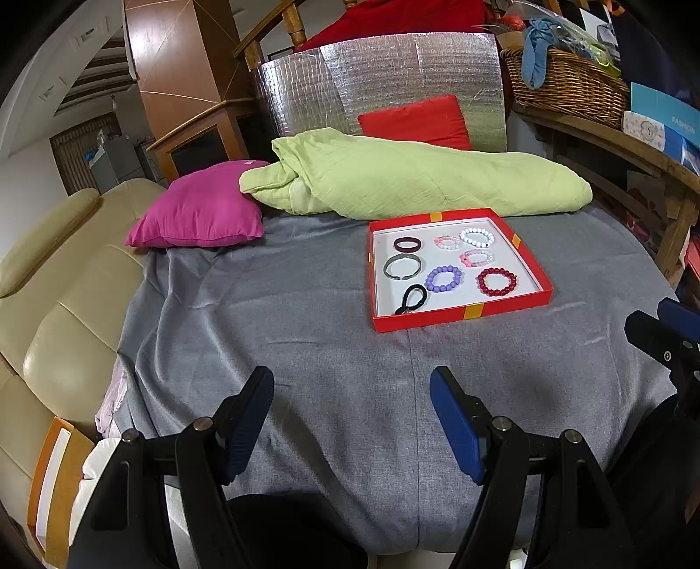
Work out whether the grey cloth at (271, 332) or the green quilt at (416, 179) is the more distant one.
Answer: the green quilt
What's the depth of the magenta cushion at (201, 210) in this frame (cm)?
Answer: Maybe 58.5cm.
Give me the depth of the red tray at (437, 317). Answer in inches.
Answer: Estimated at 13.4in.
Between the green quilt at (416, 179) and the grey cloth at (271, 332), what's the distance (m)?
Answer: About 0.414m.
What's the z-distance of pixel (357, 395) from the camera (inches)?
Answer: Pixel (357, 395) sits about 12.0in away.
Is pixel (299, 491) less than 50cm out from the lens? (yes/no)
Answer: Yes.
